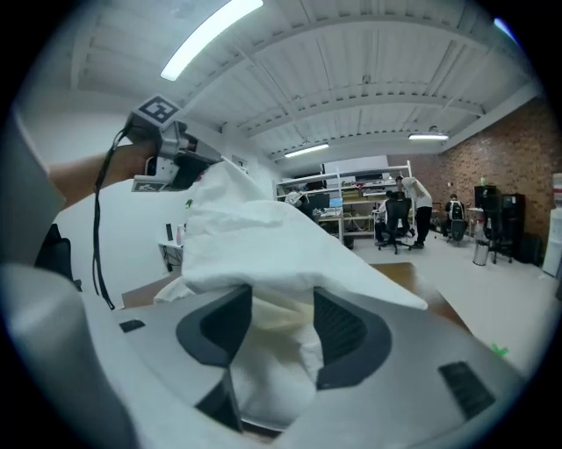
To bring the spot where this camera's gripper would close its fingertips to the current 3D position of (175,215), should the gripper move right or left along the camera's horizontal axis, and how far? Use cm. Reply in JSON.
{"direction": "left", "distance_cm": 145.8}

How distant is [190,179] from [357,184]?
364.5 centimetres

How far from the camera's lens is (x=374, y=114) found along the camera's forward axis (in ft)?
6.441

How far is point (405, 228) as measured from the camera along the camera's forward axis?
6.133 ft

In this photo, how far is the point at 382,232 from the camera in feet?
7.900

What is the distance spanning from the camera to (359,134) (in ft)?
9.425

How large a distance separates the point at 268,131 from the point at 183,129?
289.8cm

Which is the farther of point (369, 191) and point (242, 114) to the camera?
point (369, 191)

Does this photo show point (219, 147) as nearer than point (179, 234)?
No

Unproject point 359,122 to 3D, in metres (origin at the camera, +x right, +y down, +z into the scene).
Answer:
(1.765, -2.356, 2.331)

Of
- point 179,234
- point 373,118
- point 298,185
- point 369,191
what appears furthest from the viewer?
point 298,185

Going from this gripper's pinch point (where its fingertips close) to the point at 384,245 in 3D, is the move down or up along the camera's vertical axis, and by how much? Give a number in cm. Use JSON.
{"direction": "down", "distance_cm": 39.8}

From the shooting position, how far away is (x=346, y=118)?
7.419ft

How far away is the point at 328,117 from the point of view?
2282mm

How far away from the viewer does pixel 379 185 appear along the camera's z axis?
2864 millimetres

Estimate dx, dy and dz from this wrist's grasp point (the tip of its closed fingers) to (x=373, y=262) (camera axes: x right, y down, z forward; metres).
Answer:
(1.470, 0.564, 1.735)

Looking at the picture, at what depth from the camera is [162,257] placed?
1.302 m

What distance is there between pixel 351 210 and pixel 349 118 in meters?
2.297

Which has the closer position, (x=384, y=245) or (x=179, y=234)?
(x=179, y=234)

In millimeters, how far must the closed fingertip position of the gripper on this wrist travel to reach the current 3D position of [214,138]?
2861

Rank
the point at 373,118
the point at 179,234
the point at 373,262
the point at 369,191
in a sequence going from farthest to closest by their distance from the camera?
the point at 369,191, the point at 373,118, the point at 373,262, the point at 179,234

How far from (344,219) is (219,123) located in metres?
3.555

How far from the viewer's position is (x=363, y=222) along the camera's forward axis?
337.0 cm

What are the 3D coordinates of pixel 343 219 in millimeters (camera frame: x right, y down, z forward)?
(1538, -121, 3157)

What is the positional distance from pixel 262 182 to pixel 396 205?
3.120m

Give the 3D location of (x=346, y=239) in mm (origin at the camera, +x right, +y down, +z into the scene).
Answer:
(1344, 326, 2625)

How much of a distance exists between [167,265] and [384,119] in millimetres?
4820
